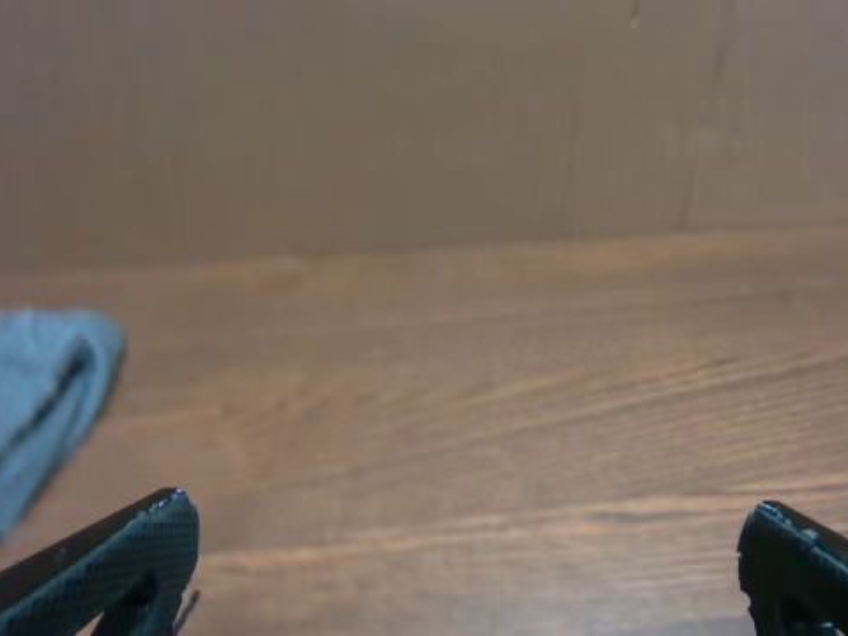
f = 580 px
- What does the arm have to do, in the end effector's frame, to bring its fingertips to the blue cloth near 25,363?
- 270 millimetres left, then 102 millimetres down, then 224 millimetres forward.
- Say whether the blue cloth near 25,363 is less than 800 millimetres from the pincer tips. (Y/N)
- Y.
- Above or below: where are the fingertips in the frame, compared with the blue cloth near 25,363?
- Below.
